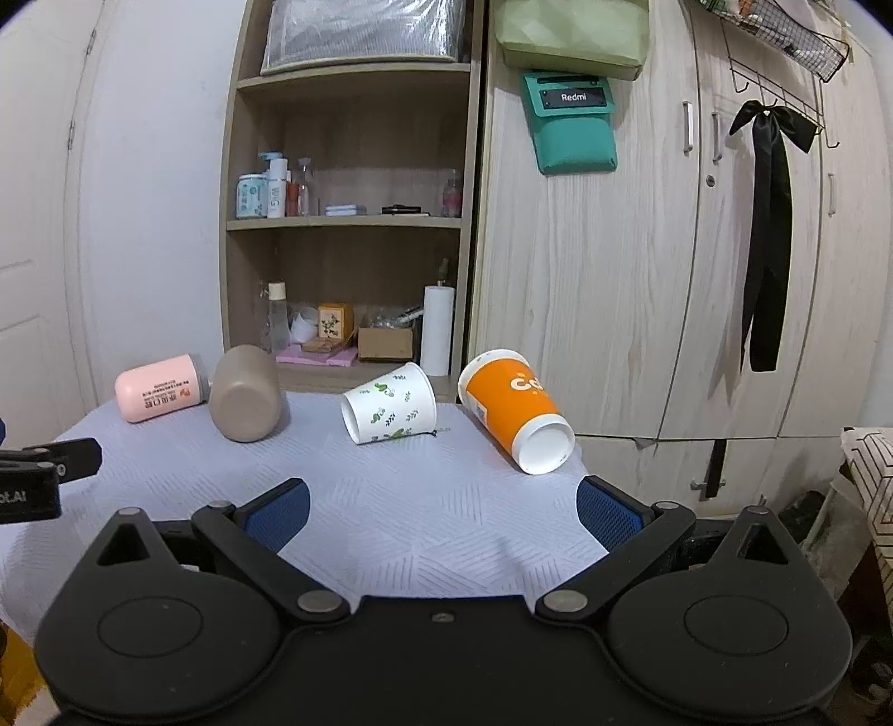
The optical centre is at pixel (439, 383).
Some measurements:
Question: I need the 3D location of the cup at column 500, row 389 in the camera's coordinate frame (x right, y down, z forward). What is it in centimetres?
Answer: (6.0, 0.2, 40.8)

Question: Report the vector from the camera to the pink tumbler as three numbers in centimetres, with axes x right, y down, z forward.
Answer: (-32.4, 0.5, 37.8)

